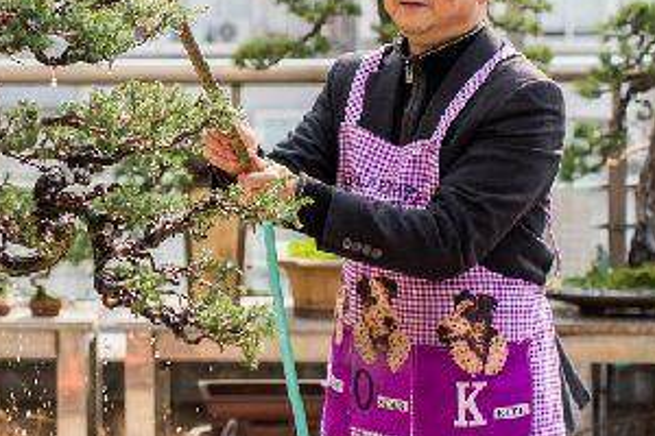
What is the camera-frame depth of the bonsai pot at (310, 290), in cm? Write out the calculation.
Opposite edges: (279, 263), (341, 263)
Physical span across the view ≈ 11.1 cm
Span in pixels = 341 - 279 = 62 px
Focal length ≈ 1730 px
Depth = focal length · physical span / span in pixels = 1730 · 11.1 / 62 = 309.7 cm
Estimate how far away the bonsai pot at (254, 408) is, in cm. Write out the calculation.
Opposite edges: (202, 401), (322, 404)
Physical span across the view ≈ 20.7 cm
Span in pixels = √((322 - 202)² + (404 - 401)²) = 120 px
Depth = focal length · physical span / span in pixels = 1730 · 20.7 / 120 = 298.4 cm
